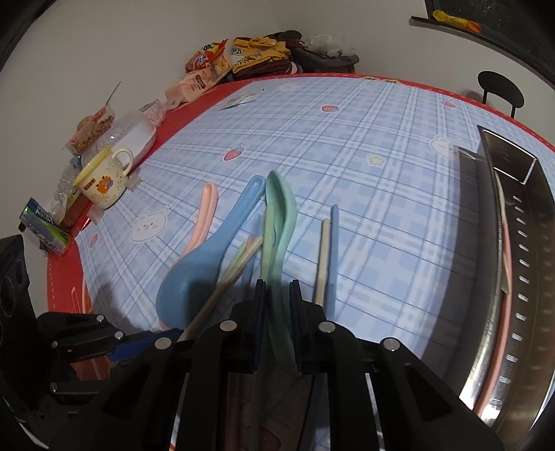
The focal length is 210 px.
Along the viewing direction, how far away is the green spoon seen at column 279, row 215?
1: 7 in
2: 4 in
1
Find the depth of the yellow mug seen at column 104, row 180.
1: 10 in
2: 1 in
3: 5 in
4: 3 in
1
Is the surface at column 250, row 54 further away from the camera than the blue chopstick seen at column 333, row 258?
1: No
2: Yes
2
Let me know the depth of the surface at column 244, row 120.
1: 13 in
2: 18 in
3: 26 in
4: 36 in
1
Looking at this photo, would you say the surface at column 212, row 82 is nearer to the camera than the surface at column 142, row 288?
1: No
2: Yes
1
How long would a straight line from the surface at column 142, row 288 to the yellow mug seen at column 104, row 180 be?
1: 9 in
2: 4 in
3: 2 in
1
Guess how far the surface at column 418, row 138 is from the lens.
1: 2 in
2: 4 in
3: 15 in
4: 8 in
4
